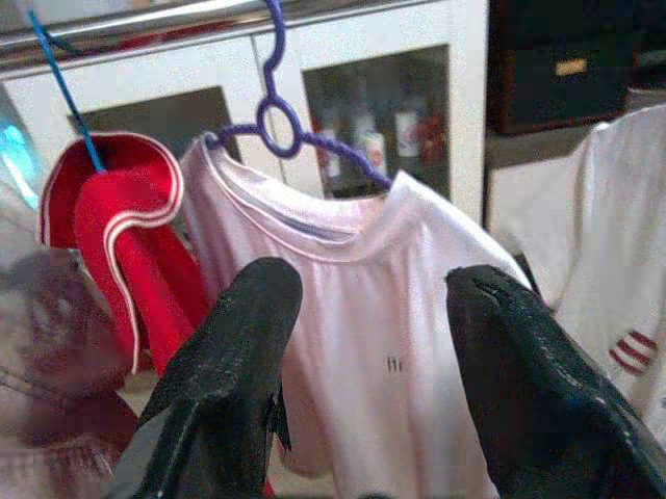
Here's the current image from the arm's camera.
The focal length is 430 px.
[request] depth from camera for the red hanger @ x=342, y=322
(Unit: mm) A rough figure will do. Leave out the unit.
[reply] Not in this picture.
